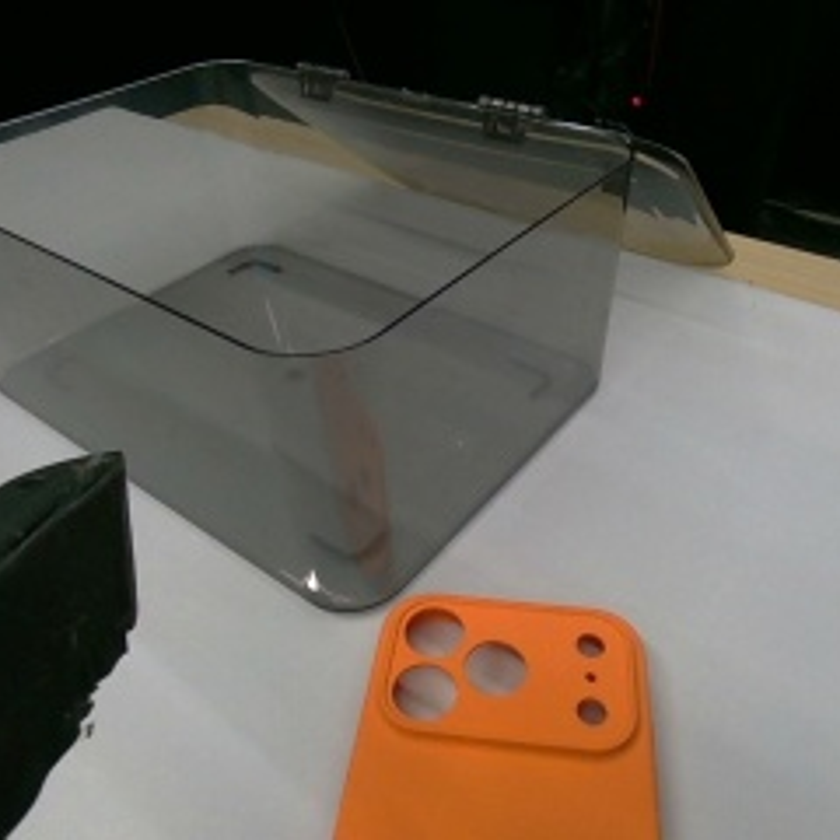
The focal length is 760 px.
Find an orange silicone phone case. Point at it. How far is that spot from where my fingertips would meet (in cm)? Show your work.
Where the fingertips would meet: at (486, 464), depth ≈ 11.2 cm
Orange silicone phone case: at (505, 719), depth ≈ 19.2 cm
Ahead = object depth - fingertip depth = 19.2 - 11.2 = 8.0 cm
Right of the fingertips ≈ 1.1 cm
Down from the fingertips ≈ 6.9 cm
Total distance = √(ahead² + right² + down²) = √(8.0² + 1.1² + 6.9²) = 10.6 cm
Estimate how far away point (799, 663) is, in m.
0.216
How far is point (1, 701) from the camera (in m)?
0.063
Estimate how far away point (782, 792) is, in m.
0.188
